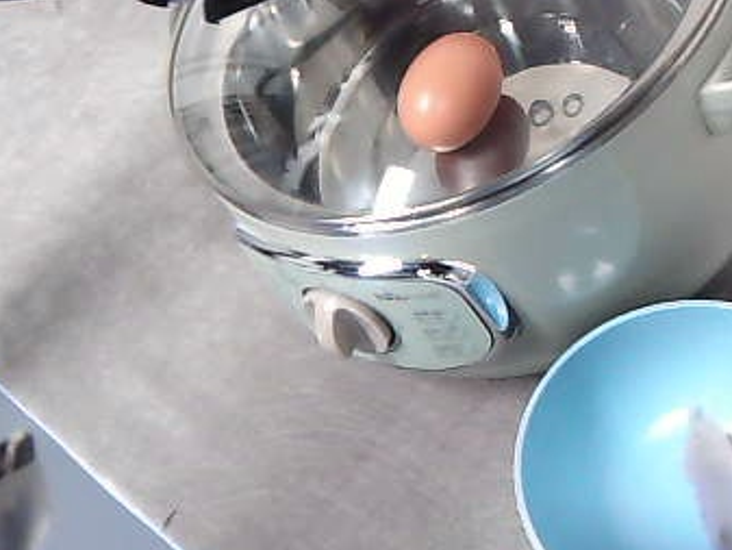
Prompt: Does point <185, 44> appear deeper in the image than the steamer at <644, 222>? Write 1 for yes and 0 for no.
Response: 1

Prompt: What distance is the brown egg at <446, 88> from the camera at?
Response: Approx. 42.6 cm.

Prompt: Estimate depth: point <70, 257>.
Response: Approx. 61.6 cm.

Prompt: Estimate how far from the lens point <531, 279> is.
Response: Approx. 35.1 cm.

Prompt: Estimate the camera's range to point <439, 525>.
Response: Approx. 41.8 cm.

